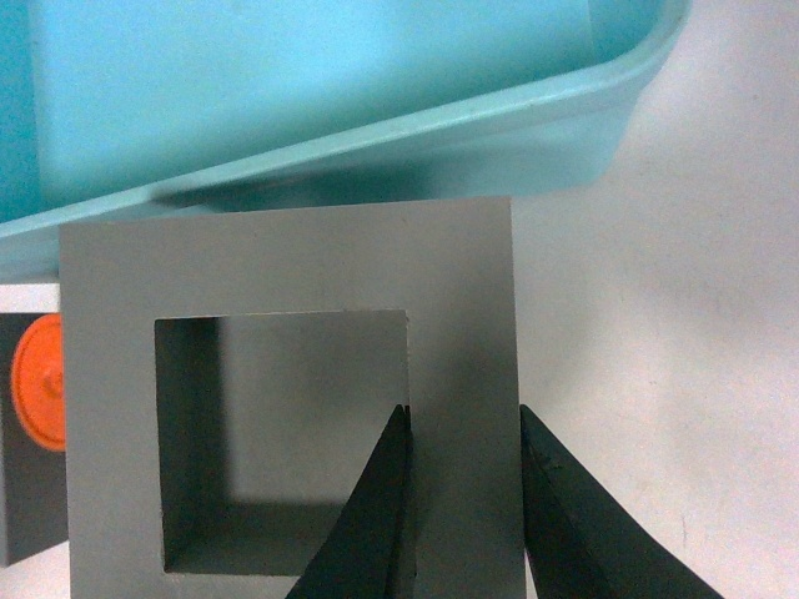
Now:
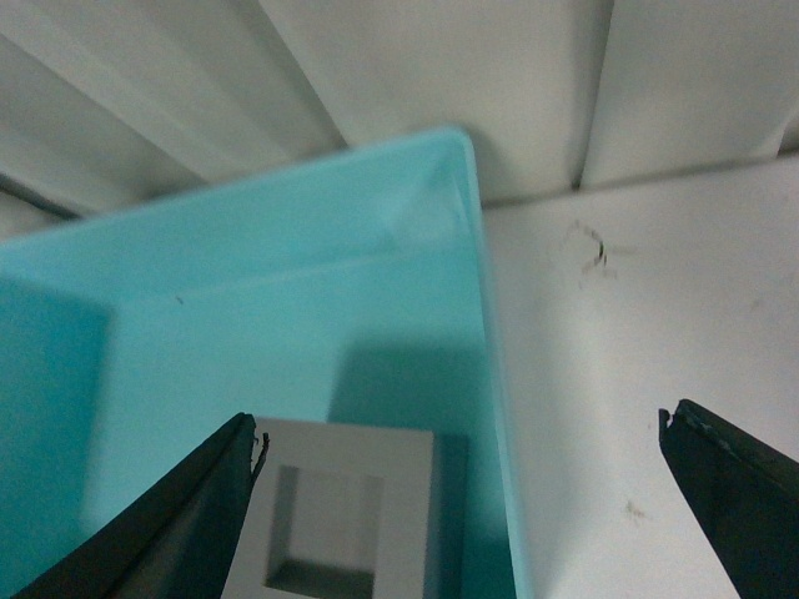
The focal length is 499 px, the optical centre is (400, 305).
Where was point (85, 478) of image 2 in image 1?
[36, 125]
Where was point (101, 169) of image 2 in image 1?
out of view
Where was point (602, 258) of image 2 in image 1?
out of view
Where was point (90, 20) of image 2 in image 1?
out of view
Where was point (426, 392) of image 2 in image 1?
out of view
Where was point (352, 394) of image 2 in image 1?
out of view
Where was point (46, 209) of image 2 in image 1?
out of view
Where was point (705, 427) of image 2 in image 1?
on the gripper
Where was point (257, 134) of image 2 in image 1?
out of view
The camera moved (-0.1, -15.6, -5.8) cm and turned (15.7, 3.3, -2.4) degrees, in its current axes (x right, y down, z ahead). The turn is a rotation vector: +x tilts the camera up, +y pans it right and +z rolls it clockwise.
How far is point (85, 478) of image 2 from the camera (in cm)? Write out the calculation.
Same point in image 1: (36, 125)
Lens distortion: small
With the camera's turn undone = (36, 125) rotated by (-15.7, -3.3, 2.4) degrees = (20, 249)
Parallax in y = 249 - 478 = -229 px
Pixels from centre = 249 - 305 = -56 px
Depth = (focal length × move down - pixels from centre × move ahead) / parallax = (499 × (-15.6) - (-56) × (-5.8)) / (-229) = (-7784.4 - 324.8) / (-229) = -8109.2 / (-229) = 35.4 cm
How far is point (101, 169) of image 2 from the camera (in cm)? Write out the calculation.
Same point in image 1: out of view, so can't triangulate
Estimated depth ≈ 25.1 cm
